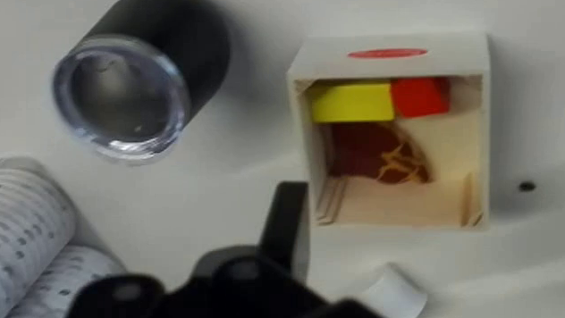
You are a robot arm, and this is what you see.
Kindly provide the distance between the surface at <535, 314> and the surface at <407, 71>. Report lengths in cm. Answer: 30.3 cm
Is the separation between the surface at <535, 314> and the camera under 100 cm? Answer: Yep
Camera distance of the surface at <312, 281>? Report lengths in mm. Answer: 617 mm
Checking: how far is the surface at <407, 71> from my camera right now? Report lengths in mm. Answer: 421 mm
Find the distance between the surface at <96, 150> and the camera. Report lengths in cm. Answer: 41.9 cm
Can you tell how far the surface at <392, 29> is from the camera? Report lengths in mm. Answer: 468 mm
